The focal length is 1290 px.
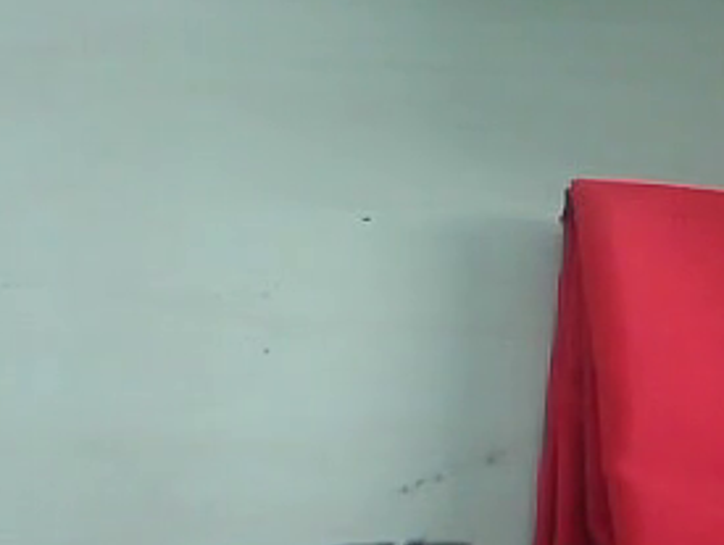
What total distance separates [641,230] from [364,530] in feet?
0.510

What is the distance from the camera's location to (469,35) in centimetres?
60.1

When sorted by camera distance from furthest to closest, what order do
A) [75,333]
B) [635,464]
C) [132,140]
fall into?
[132,140], [75,333], [635,464]

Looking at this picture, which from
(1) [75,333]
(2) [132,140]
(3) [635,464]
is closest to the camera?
(3) [635,464]

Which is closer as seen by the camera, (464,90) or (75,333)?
(75,333)

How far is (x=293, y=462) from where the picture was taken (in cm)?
37.1

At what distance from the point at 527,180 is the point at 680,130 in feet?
0.261

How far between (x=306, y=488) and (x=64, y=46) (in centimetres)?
29.0

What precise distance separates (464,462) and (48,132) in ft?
0.775

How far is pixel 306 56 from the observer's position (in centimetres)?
57.7

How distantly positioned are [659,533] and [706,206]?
14.9 cm

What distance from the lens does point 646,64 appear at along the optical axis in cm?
58.2

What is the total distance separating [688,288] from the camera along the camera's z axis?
0.400 m

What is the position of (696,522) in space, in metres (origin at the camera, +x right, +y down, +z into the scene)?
(0.085, 0.063, 0.326)

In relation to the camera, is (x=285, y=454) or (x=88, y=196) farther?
(x=88, y=196)

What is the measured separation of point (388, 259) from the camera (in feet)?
1.480

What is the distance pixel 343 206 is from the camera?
47.8 cm

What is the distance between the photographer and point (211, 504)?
357 millimetres

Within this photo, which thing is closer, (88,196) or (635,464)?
(635,464)

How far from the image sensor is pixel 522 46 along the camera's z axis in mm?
596

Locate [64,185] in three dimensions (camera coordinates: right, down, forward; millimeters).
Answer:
(-110, -32, 483)

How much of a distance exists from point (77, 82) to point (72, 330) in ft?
0.550

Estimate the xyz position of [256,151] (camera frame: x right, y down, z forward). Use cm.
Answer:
(-4.1, -4.7, 50.8)
